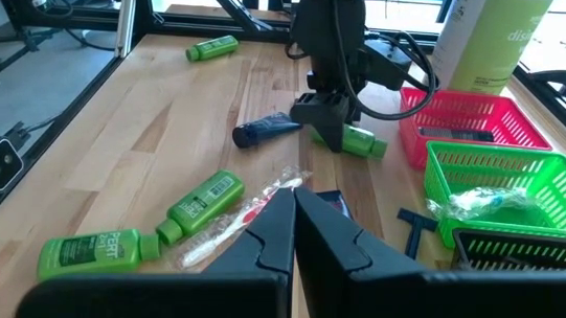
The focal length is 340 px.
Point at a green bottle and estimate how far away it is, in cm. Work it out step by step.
Position in the image: (208, 200)
Opposite edges: (160, 237), (238, 178)
Span in pixels = √((238 − 160)² + (237 − 178)²) = 98 px
Physical span ≈ 9.8 cm
Distance = focal length × physical span ÷ span in pixels = 340 × 9.8 ÷ 98 = 34.0 cm
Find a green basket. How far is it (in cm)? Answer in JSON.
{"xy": [466, 166], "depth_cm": 38.6}
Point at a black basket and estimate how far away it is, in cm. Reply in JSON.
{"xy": [490, 250], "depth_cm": 29.6}
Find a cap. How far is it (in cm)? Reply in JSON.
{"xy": [168, 230], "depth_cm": 31.3}
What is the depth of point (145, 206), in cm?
35.9
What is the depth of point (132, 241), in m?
0.298
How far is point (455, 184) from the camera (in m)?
0.396
